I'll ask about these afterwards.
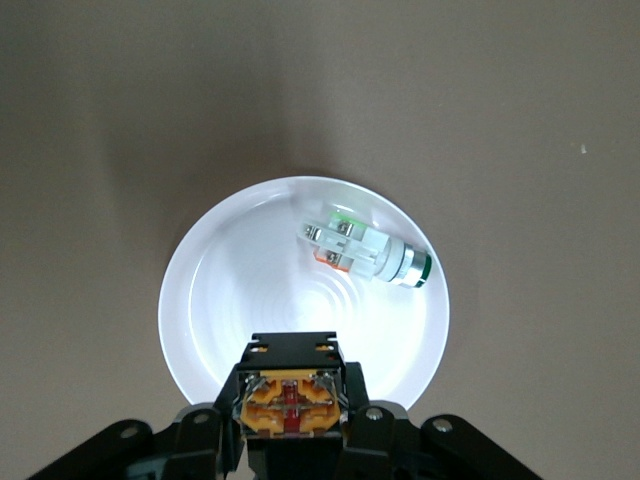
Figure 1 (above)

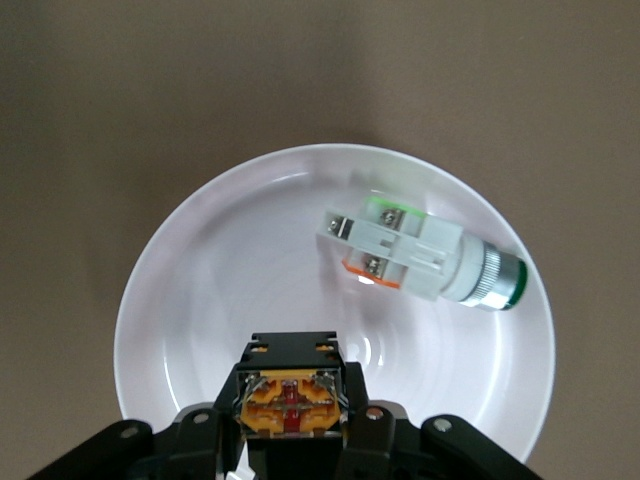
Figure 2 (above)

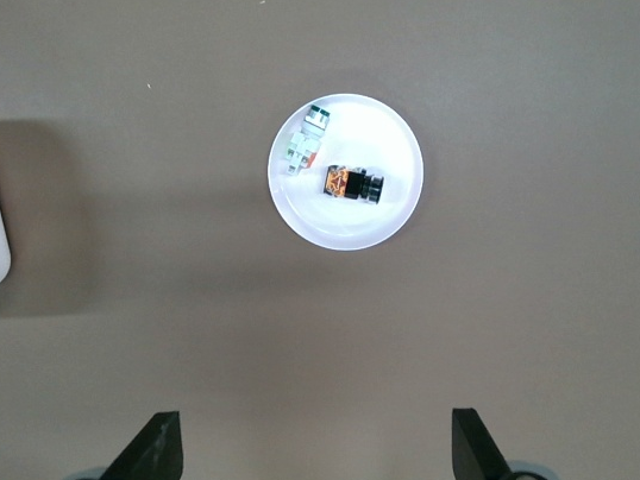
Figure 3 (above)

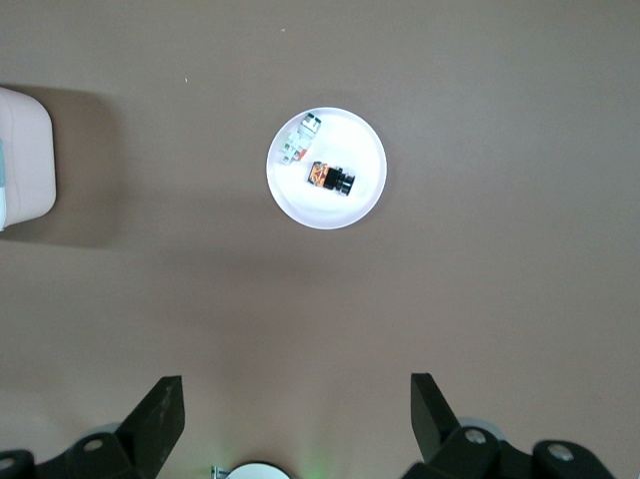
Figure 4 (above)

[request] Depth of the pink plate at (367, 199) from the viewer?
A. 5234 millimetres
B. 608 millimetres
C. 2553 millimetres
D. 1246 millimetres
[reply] B
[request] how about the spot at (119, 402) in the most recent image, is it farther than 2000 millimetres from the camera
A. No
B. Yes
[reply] A
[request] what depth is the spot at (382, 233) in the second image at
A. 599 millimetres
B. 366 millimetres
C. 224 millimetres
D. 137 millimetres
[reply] D
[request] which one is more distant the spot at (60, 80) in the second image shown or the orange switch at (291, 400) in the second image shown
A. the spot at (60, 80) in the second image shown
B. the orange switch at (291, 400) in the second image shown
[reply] A
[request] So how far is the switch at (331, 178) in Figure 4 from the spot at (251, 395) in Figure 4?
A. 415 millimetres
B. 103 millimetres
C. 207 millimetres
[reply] A
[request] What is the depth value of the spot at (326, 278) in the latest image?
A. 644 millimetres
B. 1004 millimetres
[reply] A
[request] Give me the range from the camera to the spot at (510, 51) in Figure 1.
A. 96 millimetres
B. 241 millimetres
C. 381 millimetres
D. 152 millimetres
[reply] B
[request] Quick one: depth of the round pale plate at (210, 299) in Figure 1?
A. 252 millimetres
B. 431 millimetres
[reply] A
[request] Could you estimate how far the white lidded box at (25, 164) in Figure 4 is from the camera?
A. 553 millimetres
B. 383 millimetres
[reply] A
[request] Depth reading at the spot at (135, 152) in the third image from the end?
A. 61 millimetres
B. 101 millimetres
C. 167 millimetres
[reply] C
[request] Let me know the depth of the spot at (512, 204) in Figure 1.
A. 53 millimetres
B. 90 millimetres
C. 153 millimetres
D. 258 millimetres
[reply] D
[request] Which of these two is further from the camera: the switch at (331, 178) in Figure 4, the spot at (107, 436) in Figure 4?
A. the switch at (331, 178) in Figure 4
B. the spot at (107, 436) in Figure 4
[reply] A
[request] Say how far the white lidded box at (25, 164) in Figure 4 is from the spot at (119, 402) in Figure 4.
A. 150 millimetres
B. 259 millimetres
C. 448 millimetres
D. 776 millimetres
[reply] C
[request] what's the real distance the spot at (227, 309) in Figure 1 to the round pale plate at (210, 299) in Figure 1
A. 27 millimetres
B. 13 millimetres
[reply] B
